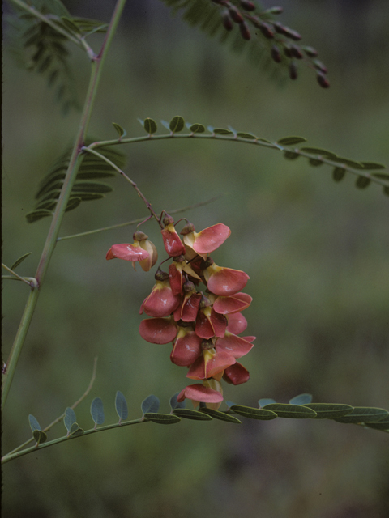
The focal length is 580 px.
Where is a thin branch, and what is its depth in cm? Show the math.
Location: (138, 220)
Endpoints: (57, 239), (222, 194)
Apparent size = sqrt((222 - 57)^2 + (239 - 194)^2) = 171 px
Actual size ≈ 7.4 cm
Depth = focal length * actual size / apparent size = 580 * 7.4 / 171 = 25.1 cm
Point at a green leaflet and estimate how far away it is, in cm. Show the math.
Location: (291, 410)
Endpoints: (263, 407), (315, 414)
Apparent size = sqrt((315 - 263)^2 + (414 - 407)^2) = 52 px
Actual size ≈ 2.1 cm
Depth = focal length * actual size / apparent size = 580 * 2.1 / 52 = 23.4 cm
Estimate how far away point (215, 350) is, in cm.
22.8
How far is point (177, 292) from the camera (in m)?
0.227
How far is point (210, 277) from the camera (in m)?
0.231
